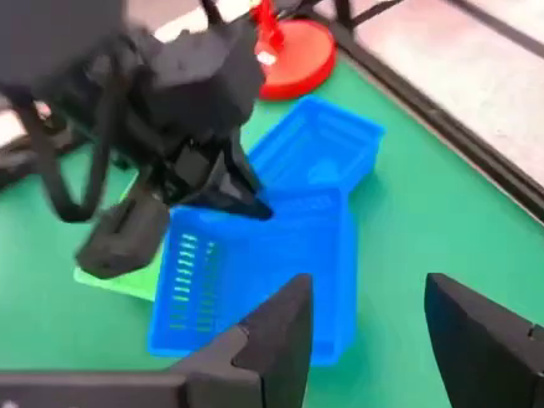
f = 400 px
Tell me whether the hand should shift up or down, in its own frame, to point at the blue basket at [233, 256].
Down.
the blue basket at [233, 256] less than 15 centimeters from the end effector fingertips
No.
